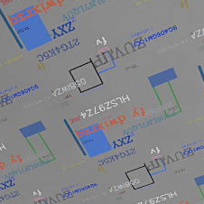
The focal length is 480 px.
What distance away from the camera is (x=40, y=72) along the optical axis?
0.630 ft

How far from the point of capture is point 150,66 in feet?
0.636

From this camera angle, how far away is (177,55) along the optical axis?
0.630 feet

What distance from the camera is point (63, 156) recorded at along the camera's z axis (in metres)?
0.216
